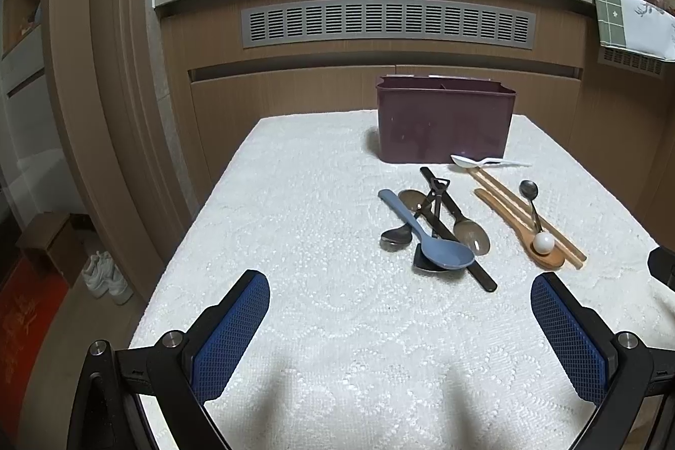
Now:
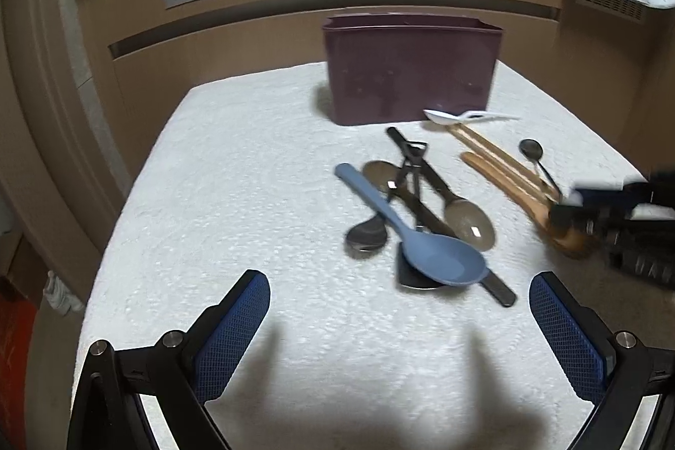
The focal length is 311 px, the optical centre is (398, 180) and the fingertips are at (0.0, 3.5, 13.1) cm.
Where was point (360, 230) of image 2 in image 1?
[392, 233]
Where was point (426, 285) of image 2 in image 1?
[432, 268]
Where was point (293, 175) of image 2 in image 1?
[346, 194]
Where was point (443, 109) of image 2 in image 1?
[467, 156]
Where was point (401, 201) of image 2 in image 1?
[424, 218]
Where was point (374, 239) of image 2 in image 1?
[401, 240]
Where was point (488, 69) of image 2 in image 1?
[504, 125]
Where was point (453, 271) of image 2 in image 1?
[452, 262]
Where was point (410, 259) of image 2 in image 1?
[425, 253]
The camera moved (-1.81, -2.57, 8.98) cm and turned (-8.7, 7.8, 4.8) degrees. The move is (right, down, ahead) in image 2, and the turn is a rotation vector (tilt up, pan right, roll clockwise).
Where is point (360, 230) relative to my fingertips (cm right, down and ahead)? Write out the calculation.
Same point in image 1: (392, 233)
Lens distortion: small
Corrected for the turn = (392, 233) rotated by (8.7, -7.8, -4.8) degrees = (352, 188)
Parallax in y = 188 - 230 = -42 px
Pixels from centre = 188 - 180 = 8 px
Depth = (focal length * move down - pixels from centre * move ahead) / parallax = (311 * (-2.57) - 8 * 8.98) / (-42) = (-799.27 - 71.84) / (-42) = -871.11 / (-42) = 20.7 cm
Right of the camera = (x - centre x) * depth / focal length = (360 - 398) * 20.7 / 311 = -2.5 cm
Down from the camera = (y - centre y) * depth / focal length = (230 - 180) * 20.7 / 311 = 3.3 cm
From the fingertips = (right, down, depth) - fingertips = (-2.5, 3.3, 20.7) - (0.0, 3.5, 13.1) = (-2.5, -0.2, 7.6) cm
If I closed now, would that point be between the fingertips? no
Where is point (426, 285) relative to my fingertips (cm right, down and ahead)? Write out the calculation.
Same point in image 1: (432, 268)
Lens distortion: small
Corrected for the turn = (432, 268) rotated by (8.7, -7.8, -4.8) degrees = (394, 217)
Parallax in y = 217 - 285 = -68 px
Pixels from centre = 217 - 180 = 37 px
Depth = (focal length * move down - pixels from centre * move ahead) / parallax = (311 * (-2.57) - 37 * 8.98) / (-68) = (-799.27 - 332.26) / (-68) = -1131.53 / (-68) = 16.6 cm
Right of the camera ≈ 1.5 cm
Down from the camera ≈ 5.9 cm
From the fingertips = (right, down, depth) - fingertips = (1.5, 5.9, 16.6) - (0.0, 3.5, 13.1) = (1.5, 2.4, 3.5) cm
If I closed now, would that point be between the fingertips? no
